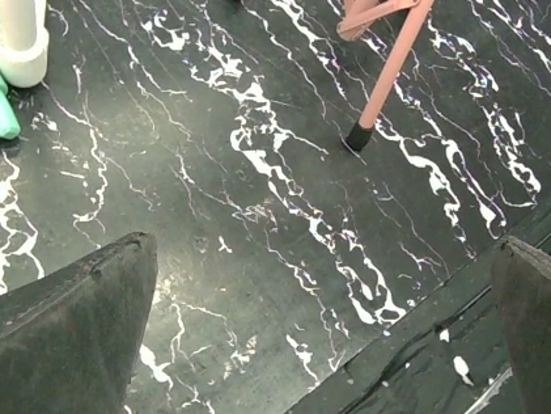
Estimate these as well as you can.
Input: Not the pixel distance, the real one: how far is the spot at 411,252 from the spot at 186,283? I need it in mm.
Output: 203
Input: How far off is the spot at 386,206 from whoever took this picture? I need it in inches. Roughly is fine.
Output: 20
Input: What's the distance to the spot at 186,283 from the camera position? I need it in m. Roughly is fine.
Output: 0.44
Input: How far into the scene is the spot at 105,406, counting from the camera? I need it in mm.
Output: 125
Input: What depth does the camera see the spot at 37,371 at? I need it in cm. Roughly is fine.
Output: 10
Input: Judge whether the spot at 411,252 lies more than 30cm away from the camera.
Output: yes
